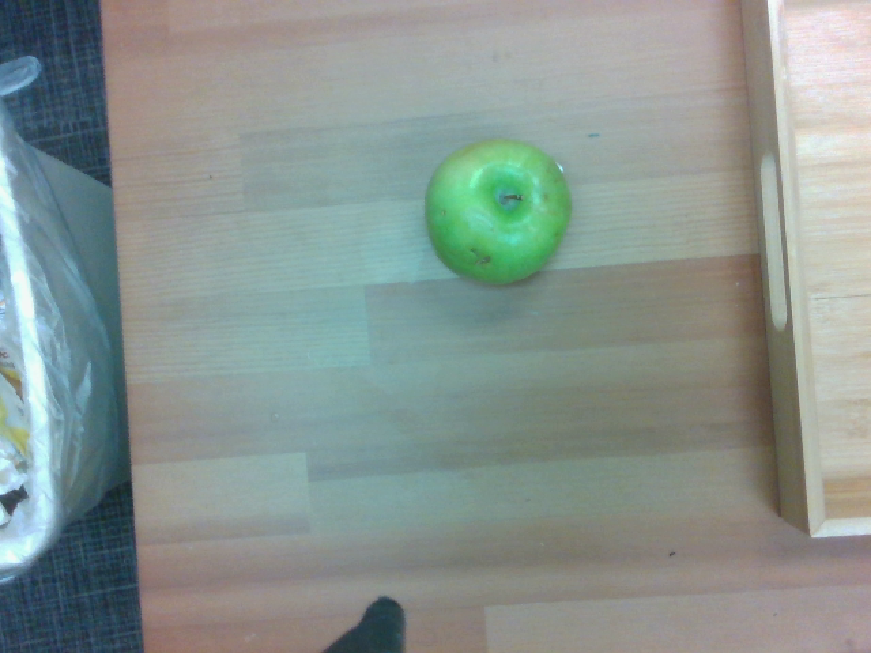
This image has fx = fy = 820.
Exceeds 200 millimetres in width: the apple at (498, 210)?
nope
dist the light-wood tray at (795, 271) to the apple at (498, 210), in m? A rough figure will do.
A straight line from the light-wood tray at (795, 271) to the apple at (498, 210) would be 0.14 metres long.
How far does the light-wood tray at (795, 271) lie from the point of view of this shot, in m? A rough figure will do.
Looking through the camera, the light-wood tray at (795, 271) is about 0.37 metres away.
